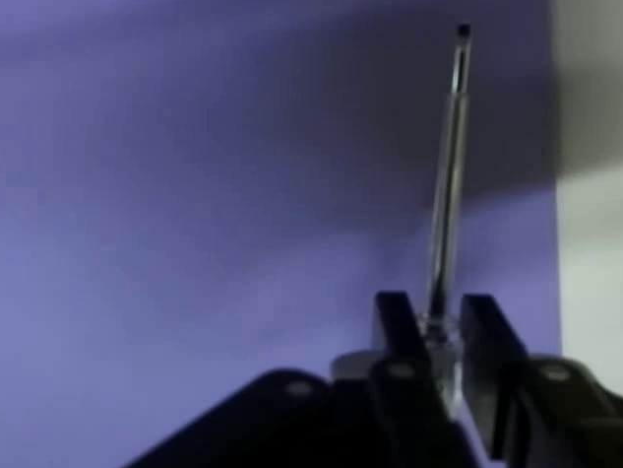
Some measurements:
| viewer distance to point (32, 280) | 23.0 centimeters. |
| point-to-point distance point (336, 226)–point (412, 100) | 4.6 centimeters. |
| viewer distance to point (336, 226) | 23.2 centimeters. |
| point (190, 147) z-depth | 22.4 centimeters. |
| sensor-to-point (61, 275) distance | 23.0 centimeters. |
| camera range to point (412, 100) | 22.5 centimeters. |
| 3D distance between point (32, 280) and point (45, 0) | 8.5 centimeters. |
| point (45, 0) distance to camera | 21.1 centimeters. |
